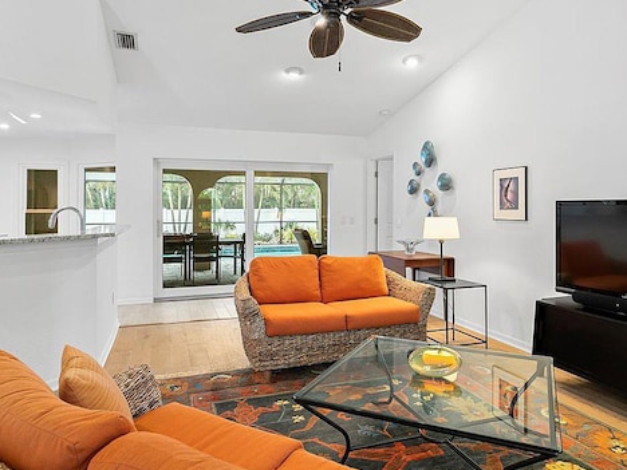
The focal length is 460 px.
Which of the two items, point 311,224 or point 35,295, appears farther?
point 311,224

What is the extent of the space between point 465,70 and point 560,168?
1.68 metres

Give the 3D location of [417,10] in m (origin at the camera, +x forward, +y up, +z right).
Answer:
(4.07, 2.02, 0.93)

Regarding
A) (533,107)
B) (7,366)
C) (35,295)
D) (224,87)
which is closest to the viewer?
(7,366)

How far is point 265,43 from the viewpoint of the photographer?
4.54m

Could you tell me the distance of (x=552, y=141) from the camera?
12.6 ft

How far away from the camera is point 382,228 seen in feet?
24.1

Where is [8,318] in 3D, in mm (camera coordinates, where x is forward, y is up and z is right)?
(2945, -515, -1899)

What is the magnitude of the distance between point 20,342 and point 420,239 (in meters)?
4.19

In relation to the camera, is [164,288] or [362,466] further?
[164,288]

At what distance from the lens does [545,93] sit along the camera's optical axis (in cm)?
389

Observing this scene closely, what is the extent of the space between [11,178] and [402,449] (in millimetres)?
5690

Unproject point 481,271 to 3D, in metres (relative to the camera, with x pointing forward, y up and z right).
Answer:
(4.73, -0.37, 1.72)

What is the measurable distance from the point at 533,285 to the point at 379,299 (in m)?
1.36

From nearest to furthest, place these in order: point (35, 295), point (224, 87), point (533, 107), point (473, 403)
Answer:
point (473, 403) → point (35, 295) → point (533, 107) → point (224, 87)

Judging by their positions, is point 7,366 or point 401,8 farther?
point 401,8

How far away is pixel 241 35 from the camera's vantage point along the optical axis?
4351 mm

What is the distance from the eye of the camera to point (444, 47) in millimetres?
4720

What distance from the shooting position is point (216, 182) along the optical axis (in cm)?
683

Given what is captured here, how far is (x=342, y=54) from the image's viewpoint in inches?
189

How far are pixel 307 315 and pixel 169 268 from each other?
3733 mm

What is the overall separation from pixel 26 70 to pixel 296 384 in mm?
2862

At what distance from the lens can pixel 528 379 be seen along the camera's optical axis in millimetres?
2334
